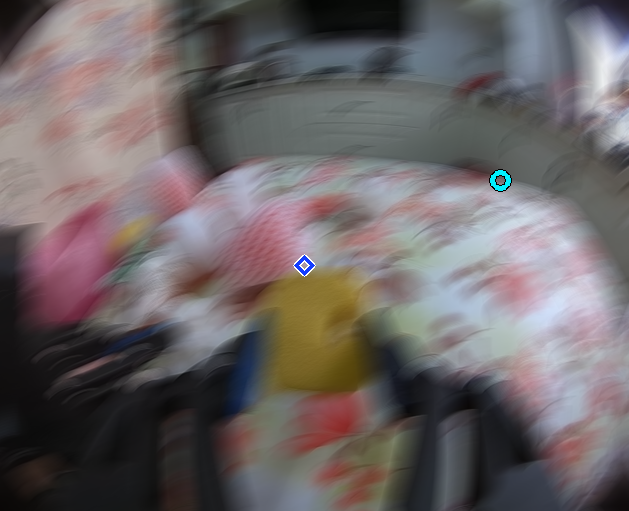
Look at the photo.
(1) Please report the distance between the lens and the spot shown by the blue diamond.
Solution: It's roughly 22.4 centimetres from the lens.
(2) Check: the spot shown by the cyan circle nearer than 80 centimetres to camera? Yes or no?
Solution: no
